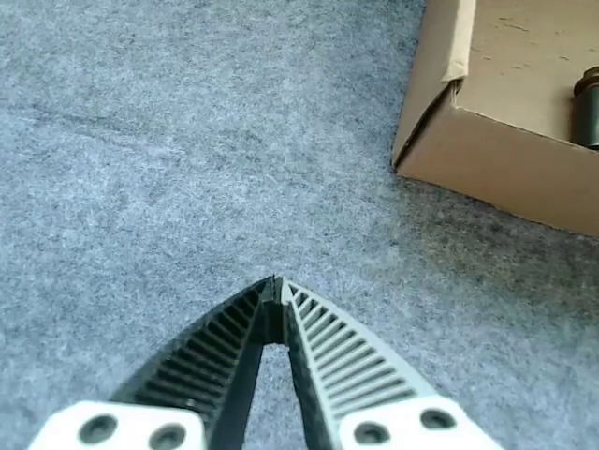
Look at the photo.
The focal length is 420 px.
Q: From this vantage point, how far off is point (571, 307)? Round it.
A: Maybe 17 centimetres.
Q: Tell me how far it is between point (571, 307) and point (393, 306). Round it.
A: Around 8 centimetres.
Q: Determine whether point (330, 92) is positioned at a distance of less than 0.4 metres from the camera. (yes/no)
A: Yes
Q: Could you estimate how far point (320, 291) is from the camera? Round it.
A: The depth is 17 centimetres.
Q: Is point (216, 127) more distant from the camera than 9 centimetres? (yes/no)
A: Yes
